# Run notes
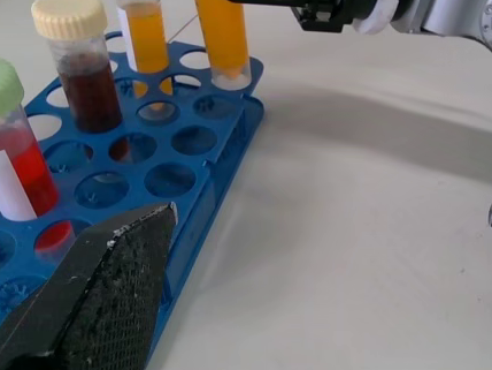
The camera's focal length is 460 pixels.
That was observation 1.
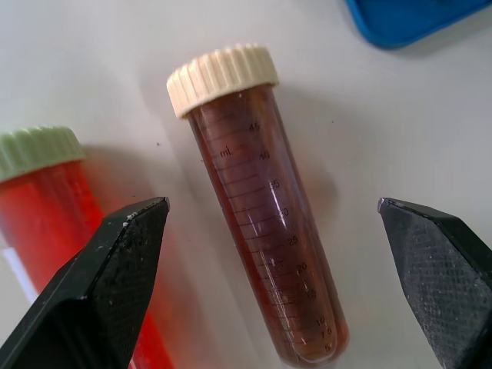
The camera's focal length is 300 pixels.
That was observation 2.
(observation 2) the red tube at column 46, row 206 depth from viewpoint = 0.091m
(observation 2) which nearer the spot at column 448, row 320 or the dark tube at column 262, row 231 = the spot at column 448, row 320
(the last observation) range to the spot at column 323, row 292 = 0.103m
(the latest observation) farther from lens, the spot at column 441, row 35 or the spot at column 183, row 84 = the spot at column 441, row 35
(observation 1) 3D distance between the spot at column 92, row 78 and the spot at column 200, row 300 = 0.136m
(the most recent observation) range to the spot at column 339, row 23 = 0.115m
